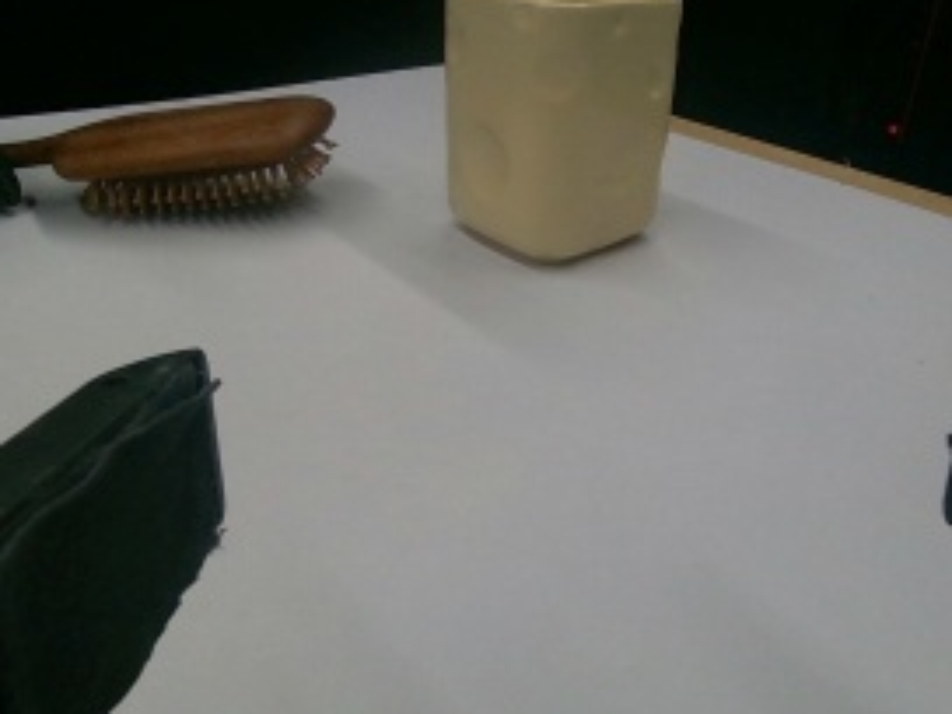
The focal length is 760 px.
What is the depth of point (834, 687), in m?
0.163
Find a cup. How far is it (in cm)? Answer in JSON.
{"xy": [558, 113], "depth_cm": 30.0}
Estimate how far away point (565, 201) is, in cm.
32.1
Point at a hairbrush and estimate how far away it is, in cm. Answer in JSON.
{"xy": [187, 145], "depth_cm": 36.1}
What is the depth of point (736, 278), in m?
0.339
